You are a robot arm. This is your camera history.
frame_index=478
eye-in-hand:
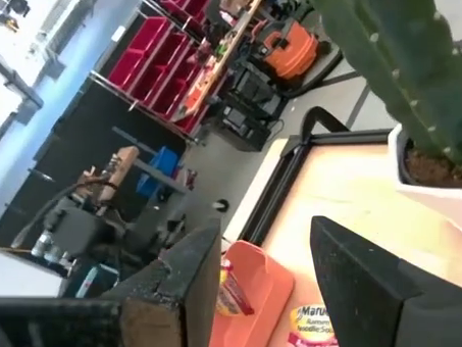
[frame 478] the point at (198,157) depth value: 4.58 metres
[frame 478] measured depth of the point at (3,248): 4.15 metres
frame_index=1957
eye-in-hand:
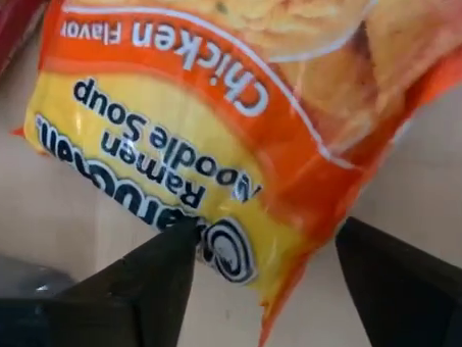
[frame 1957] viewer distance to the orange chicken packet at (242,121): 0.09 metres
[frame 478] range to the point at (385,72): 0.23 metres
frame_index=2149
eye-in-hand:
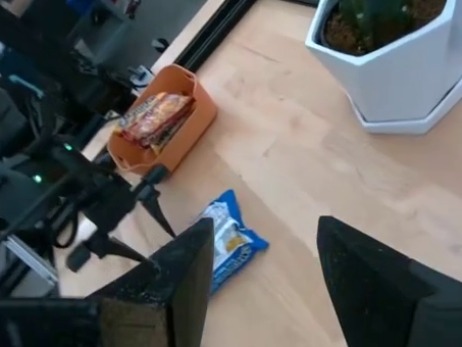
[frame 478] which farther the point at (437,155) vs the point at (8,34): the point at (8,34)
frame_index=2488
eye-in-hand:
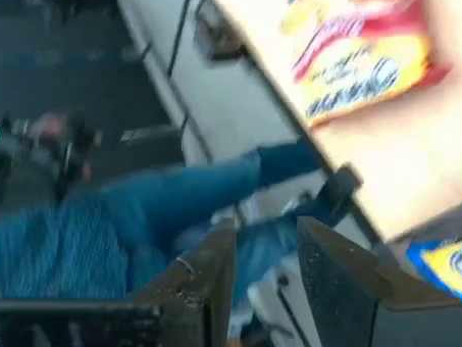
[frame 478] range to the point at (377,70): 0.24 metres
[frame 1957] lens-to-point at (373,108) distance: 0.08 metres
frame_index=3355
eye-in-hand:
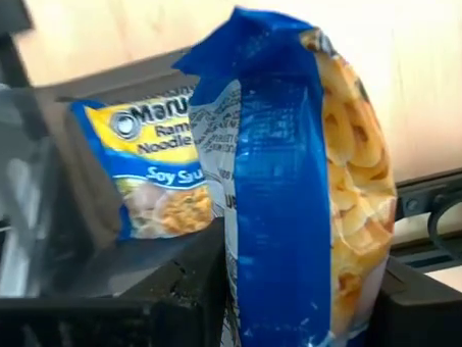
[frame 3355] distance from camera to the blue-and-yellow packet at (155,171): 0.25 metres
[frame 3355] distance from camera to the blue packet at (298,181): 0.06 metres
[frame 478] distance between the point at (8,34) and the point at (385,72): 4.29 metres
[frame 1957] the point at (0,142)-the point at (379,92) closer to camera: the point at (379,92)
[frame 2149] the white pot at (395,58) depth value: 0.28 metres
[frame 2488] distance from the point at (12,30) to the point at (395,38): 3.30 metres
